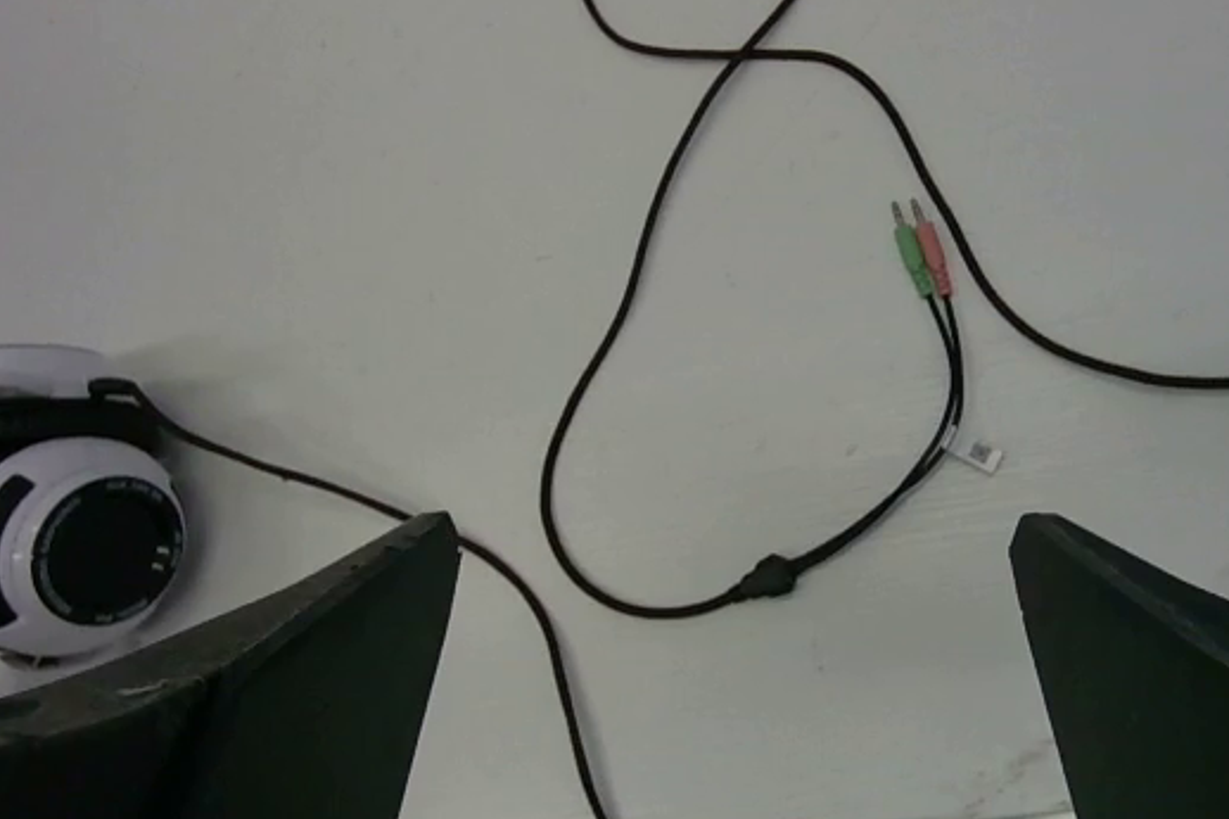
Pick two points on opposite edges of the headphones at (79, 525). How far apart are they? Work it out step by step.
True size ≈ 13.9 cm
Edge pixels: (79, 350), (79, 654)
Size in the image = 654 − 350 = 304 px
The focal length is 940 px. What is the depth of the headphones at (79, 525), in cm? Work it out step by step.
Depth = focal length × true size ÷ size in the image = 940 × 13.9 ÷ 304 = 43.0 cm
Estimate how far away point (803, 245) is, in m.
0.420
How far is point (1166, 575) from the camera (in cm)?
11.2
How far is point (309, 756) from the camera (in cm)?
9.8
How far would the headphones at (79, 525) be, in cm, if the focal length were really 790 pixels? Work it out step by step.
Depth = focal length × true size ÷ size in the image = 790 × 13.9 ÷ 304 = 36.1 cm
